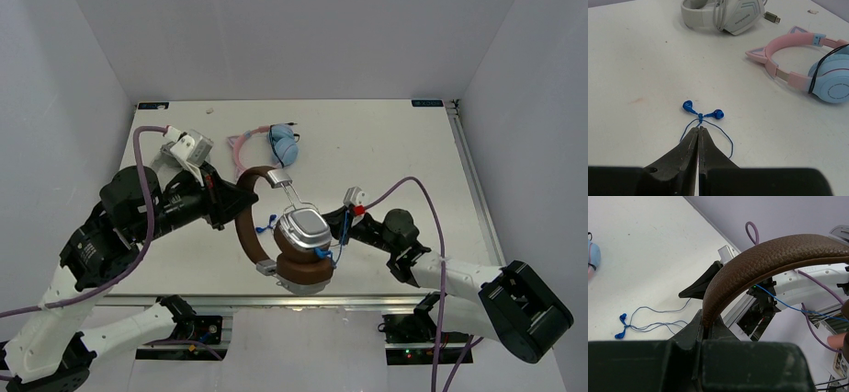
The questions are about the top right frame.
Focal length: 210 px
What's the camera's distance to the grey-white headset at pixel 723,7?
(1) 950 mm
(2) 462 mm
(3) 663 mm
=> (2)
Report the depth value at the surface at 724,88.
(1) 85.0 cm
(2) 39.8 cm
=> (2)
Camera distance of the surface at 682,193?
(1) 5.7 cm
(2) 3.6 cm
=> (1)
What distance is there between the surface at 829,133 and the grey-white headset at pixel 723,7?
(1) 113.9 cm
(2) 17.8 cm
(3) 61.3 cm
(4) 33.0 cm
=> (4)
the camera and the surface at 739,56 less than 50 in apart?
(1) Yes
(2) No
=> (1)
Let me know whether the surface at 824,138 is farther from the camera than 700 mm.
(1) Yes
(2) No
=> (2)
